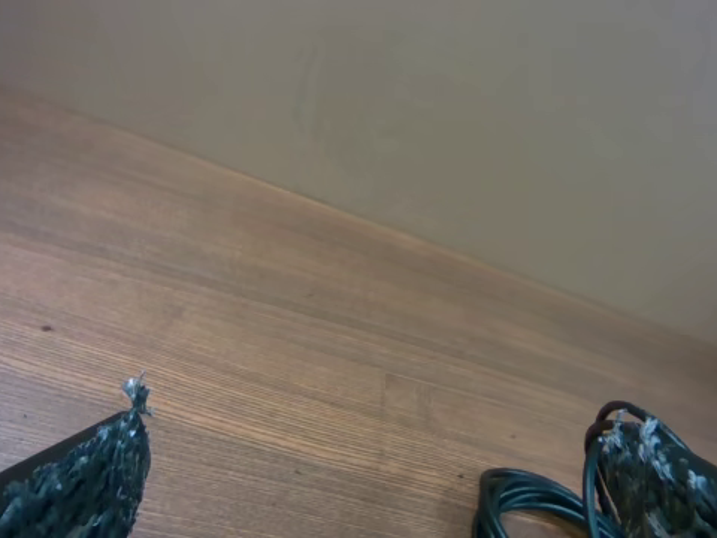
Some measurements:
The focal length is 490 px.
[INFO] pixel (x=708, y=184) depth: 578 mm.
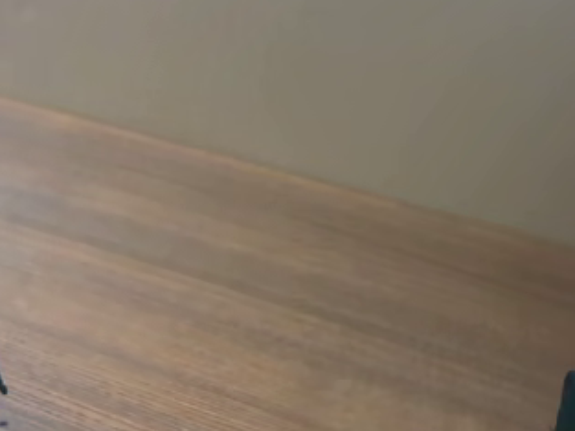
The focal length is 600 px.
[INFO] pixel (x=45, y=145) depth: 594 mm.
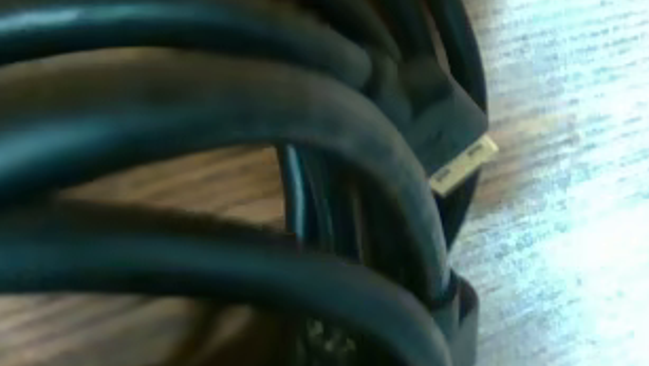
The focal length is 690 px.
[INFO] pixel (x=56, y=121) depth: 50 mm.
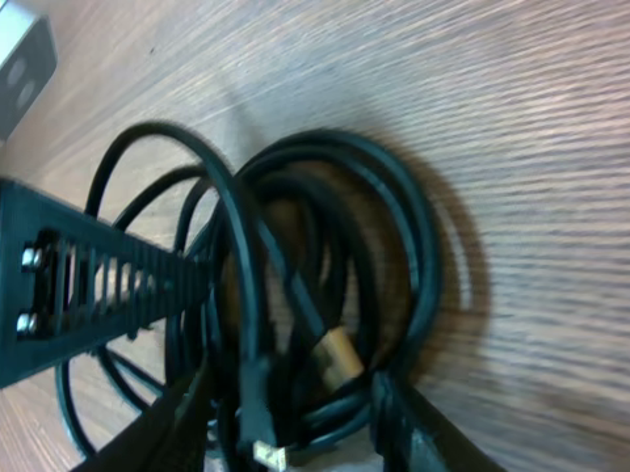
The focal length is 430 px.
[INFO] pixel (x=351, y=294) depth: 143 mm.
